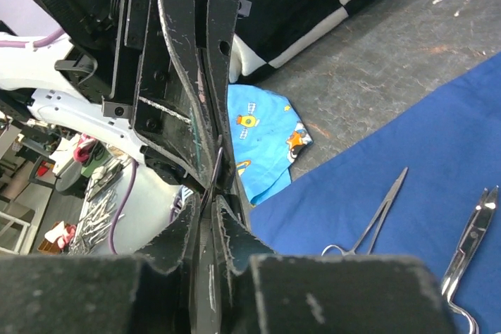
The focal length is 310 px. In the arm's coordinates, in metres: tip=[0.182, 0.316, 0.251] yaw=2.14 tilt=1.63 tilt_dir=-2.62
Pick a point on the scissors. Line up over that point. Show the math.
Scissors: pixel (384, 207)
Going straight down, the gripper lands at: (374, 314)
Error right in the picture ≈ 0.046 m
Error up in the picture ≈ 0.099 m
Picture right, in the arm's axes = (cos(yaw), sin(yaw)) = (cos(2.14), sin(2.14)) = (-0.539, 0.842)
Picture up, in the arm's axes = (-sin(yaw), cos(yaw)) = (-0.842, -0.539)
Move = error right × picture right + error up × picture up = 0.046 × (-0.539, 0.842) + 0.099 × (-0.842, -0.539) = (-0.108, -0.015) m
Target = tip + move = (0.182, 0.316) + (-0.108, -0.015) = (0.074, 0.301) m
Distance to move = √((-0.108)² + (-0.015)²) = 0.109 m
Lined up before moving (within 0.02 m)? 0.109 ≥ 0.02, so no
